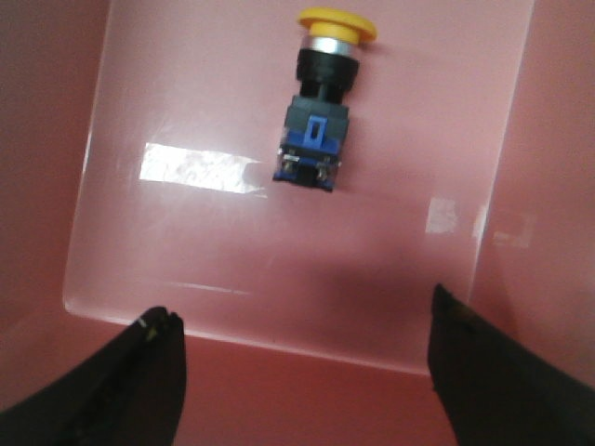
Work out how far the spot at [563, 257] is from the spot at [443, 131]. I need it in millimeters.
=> 94
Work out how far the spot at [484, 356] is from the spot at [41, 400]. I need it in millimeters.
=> 77
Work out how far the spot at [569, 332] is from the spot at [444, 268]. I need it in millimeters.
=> 84
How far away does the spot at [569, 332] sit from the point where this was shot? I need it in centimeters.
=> 17.9
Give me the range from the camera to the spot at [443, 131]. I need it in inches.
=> 10.0
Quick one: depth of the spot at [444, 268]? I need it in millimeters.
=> 259
